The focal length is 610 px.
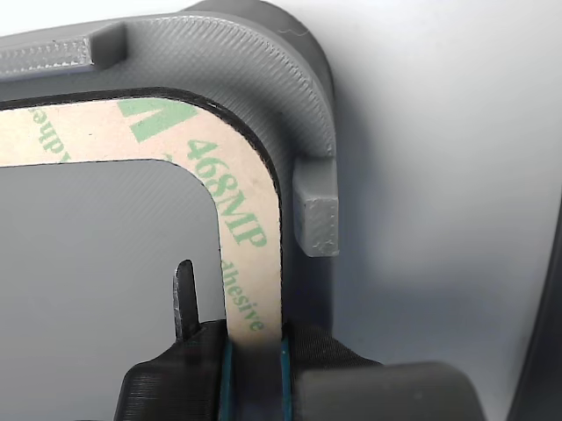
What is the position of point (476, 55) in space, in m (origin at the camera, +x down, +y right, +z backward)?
(-0.050, 0.055, -0.166)

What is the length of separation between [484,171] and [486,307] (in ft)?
0.175

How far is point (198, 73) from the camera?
120 mm

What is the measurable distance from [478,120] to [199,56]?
95mm

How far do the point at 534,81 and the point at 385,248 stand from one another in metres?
0.075

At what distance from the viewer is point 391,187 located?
0.615 feet

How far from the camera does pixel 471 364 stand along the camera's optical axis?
0.719 ft

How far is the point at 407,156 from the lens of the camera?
183 millimetres

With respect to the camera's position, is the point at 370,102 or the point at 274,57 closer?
the point at 274,57

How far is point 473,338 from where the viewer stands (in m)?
0.213

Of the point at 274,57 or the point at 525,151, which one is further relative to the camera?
the point at 525,151

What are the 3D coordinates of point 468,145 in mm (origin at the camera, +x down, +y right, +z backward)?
(-25, 55, -179)

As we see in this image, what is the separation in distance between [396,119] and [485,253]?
5.7 centimetres

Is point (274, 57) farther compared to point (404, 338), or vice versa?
point (404, 338)

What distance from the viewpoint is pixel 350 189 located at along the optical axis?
0.619ft

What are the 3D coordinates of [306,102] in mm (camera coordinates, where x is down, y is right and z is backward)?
(-25, 3, -123)

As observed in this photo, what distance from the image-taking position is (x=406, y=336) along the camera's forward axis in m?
0.214

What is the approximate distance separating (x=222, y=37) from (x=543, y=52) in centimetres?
10.4

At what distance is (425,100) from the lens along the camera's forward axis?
17.4 cm

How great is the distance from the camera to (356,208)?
7.54 inches
